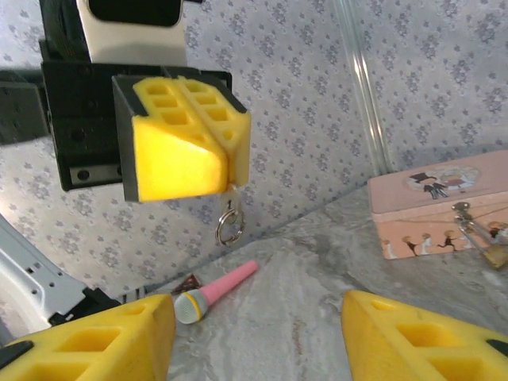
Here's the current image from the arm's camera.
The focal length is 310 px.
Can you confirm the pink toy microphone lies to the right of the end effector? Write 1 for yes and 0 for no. 0
